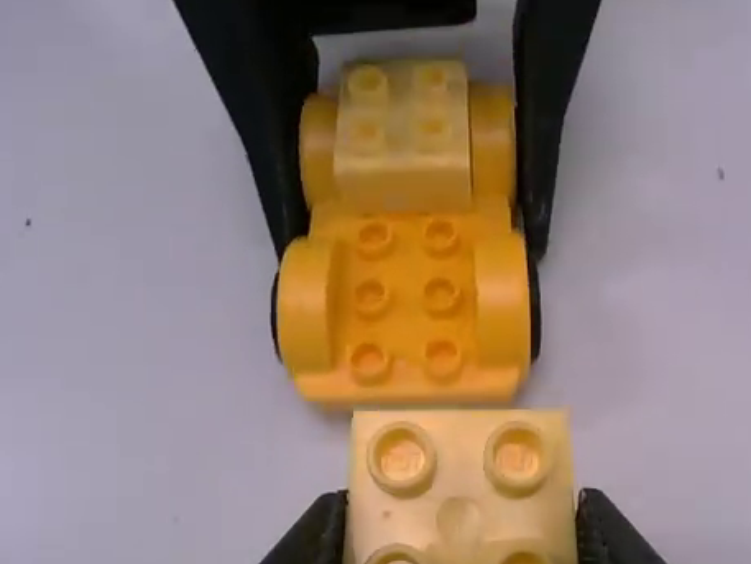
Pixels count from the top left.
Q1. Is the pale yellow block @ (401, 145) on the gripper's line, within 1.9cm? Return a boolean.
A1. false

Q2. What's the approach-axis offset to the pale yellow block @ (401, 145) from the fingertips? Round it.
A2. 8cm

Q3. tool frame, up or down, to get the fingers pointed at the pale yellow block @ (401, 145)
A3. up

